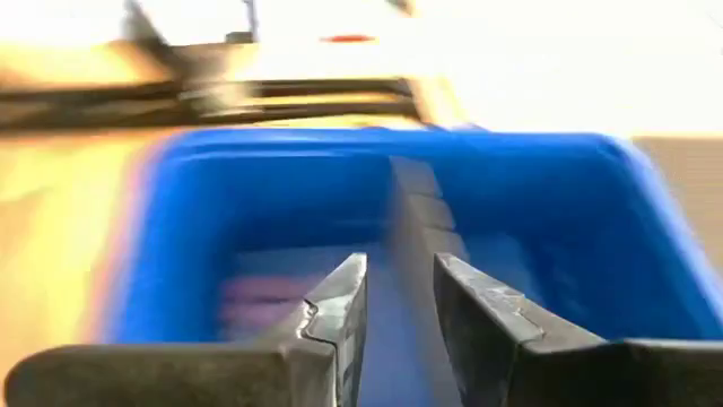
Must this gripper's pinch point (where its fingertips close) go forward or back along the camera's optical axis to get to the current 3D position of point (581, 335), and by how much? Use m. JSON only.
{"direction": "back", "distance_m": 0.051}

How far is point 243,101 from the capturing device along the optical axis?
1.851 ft

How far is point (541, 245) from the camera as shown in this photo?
45.4 cm

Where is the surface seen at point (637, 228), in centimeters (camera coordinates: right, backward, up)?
(24.2, -32.4, -2.2)

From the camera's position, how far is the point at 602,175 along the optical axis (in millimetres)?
352

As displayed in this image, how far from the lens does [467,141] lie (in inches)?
13.00

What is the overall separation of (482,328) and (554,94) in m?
0.716

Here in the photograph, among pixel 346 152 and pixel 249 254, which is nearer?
pixel 346 152

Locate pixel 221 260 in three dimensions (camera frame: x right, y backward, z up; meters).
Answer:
(-0.168, -0.417, -0.064)

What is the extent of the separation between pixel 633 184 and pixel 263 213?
1.177 feet

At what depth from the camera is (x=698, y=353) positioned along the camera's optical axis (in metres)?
0.034

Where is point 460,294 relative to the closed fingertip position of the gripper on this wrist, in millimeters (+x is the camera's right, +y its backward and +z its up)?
(11, 25, -2)

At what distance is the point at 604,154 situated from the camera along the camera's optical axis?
1.114 feet

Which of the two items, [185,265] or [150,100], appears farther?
[150,100]

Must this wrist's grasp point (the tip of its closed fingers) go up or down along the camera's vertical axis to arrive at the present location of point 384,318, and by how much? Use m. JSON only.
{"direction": "down", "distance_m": 0.116}

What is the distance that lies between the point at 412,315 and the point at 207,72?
1.566 feet

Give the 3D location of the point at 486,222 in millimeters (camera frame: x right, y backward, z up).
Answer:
(146, -450, -21)

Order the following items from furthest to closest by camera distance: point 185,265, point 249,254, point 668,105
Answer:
point 668,105 → point 249,254 → point 185,265

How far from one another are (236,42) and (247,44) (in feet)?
0.062

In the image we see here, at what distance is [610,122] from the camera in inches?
25.78

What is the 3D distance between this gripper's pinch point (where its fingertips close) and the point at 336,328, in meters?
0.049

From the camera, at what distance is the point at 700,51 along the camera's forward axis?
0.826m

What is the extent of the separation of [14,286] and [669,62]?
1.181 meters

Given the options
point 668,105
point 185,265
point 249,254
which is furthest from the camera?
point 668,105

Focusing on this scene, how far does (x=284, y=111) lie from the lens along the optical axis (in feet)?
1.882

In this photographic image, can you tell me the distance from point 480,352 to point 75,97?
651 millimetres

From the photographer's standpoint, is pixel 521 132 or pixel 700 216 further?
pixel 700 216
